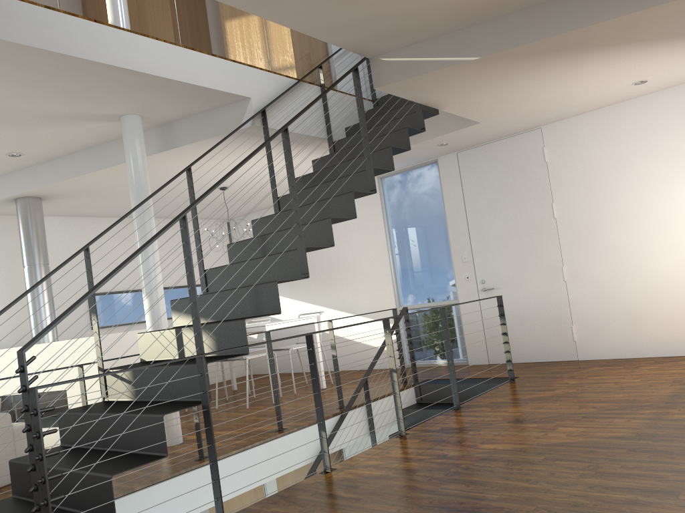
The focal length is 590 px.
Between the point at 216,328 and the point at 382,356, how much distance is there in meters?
4.12

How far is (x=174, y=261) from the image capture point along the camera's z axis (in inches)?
299

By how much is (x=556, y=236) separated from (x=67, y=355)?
4350mm

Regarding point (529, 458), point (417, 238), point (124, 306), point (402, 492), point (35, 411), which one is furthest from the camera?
point (124, 306)

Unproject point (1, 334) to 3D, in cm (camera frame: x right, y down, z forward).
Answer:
(-340, 62, 590)

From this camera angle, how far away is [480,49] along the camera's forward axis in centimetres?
362

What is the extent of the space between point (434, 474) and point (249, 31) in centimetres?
347

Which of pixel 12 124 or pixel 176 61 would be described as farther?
pixel 12 124

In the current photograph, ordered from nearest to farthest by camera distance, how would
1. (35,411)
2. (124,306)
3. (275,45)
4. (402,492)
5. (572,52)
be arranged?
(35,411) < (402,492) < (572,52) < (275,45) < (124,306)

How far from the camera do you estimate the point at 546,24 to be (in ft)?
11.4

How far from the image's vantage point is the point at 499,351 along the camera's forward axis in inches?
233

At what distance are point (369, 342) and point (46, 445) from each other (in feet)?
11.5

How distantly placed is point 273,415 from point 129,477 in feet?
5.07

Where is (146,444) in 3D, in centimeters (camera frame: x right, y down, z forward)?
(-82, 72, 247)

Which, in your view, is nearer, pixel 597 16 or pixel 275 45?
pixel 597 16

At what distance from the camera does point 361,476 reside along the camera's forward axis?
112 inches

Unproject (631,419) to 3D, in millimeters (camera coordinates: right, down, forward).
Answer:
(1554, 793, 3193)

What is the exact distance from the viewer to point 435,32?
3.65 meters

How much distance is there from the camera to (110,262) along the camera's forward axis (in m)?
6.90

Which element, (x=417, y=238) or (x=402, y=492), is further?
(x=417, y=238)

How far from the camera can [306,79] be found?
4948 mm

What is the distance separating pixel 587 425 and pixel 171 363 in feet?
7.23

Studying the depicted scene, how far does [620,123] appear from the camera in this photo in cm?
511
